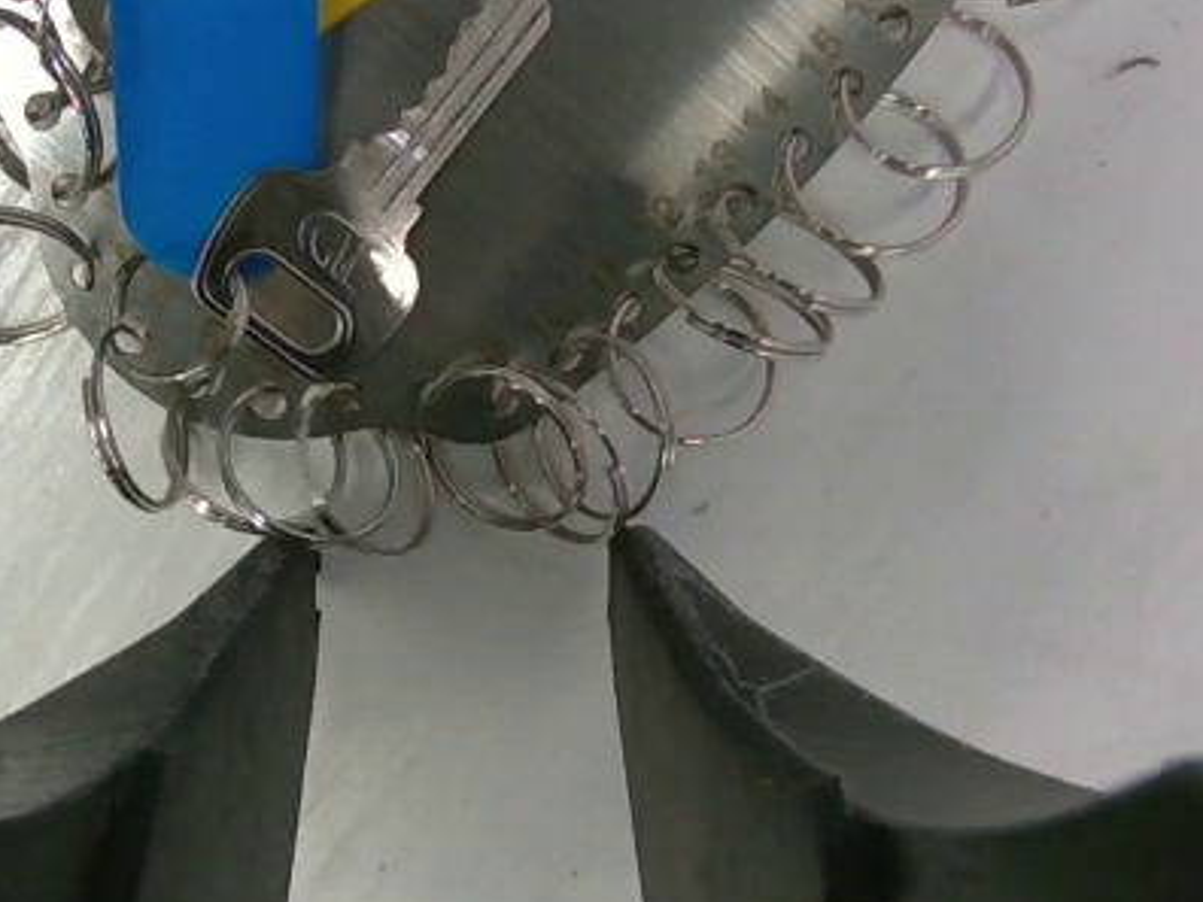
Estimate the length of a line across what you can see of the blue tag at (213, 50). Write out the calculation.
Actual size ≈ 2.2 cm
Edge pixels: (114, 53), (321, 48)
Size in pixels = √((321 - 114)² + (53 - 48)²) = 207 px
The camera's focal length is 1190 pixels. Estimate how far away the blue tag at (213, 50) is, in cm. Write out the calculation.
Distance from the camera = focal length · actual size / size in pixels = 1190 · 2.2 / 207 = 12.6 cm
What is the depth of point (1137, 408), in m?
0.155
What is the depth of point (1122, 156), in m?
0.149
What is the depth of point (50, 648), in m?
0.151
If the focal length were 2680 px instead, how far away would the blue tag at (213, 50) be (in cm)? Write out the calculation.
Distance from the camera = focal length · actual size / size in pixels = 2680 · 2.2 / 207 = 28.5 cm
